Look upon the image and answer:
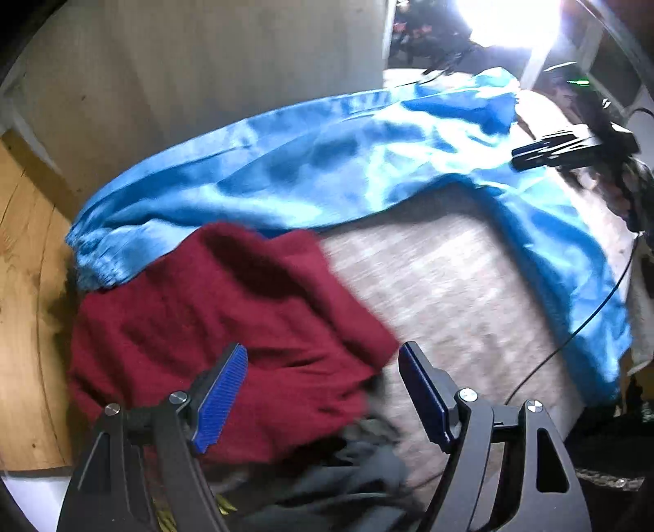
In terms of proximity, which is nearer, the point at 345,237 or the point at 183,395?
the point at 183,395

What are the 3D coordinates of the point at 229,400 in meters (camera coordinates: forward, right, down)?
(0.088, -0.039, 0.051)

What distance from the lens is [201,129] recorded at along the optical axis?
31.4 centimetres

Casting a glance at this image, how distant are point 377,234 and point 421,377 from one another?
0.829 feet

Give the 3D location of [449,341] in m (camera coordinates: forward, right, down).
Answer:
(0.261, 0.145, 0.077)

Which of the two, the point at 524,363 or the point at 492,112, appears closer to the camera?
the point at 524,363

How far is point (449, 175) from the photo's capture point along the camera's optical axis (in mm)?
323

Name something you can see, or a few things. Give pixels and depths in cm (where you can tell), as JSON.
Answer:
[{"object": "thin black cable", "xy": [587, 321]}, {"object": "beige panel", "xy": [204, 82], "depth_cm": 25.5}, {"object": "dark red knit garment", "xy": [204, 307]}, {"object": "shiny blue garment", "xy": [327, 176], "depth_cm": 31.4}, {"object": "grey garment", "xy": [348, 471]}]

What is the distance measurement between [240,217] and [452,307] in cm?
27.3

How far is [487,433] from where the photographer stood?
0.161ft

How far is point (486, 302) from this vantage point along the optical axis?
28.1 centimetres

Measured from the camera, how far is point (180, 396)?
0.219 ft

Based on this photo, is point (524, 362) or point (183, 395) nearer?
point (183, 395)

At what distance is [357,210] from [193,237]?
196 mm

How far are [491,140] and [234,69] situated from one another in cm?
50.7

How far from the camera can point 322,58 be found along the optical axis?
0.293 metres

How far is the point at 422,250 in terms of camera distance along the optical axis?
1.012 ft

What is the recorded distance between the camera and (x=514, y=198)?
0.330 meters
